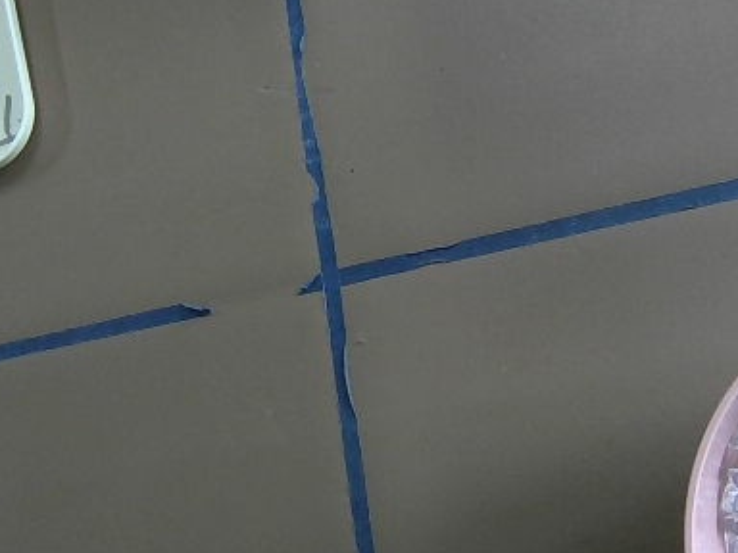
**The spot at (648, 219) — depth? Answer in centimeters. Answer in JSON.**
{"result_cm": 43.5}

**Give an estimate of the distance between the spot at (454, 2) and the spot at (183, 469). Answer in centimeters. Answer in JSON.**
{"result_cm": 29.9}

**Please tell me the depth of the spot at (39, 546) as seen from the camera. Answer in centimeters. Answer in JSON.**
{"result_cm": 53.3}

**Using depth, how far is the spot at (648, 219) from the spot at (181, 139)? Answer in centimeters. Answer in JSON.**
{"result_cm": 27.5}

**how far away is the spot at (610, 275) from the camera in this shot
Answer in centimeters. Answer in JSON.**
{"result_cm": 43.8}

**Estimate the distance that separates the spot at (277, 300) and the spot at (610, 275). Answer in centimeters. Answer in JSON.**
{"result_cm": 18.3}

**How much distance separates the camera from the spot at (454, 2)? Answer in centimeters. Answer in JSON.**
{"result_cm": 48.9}

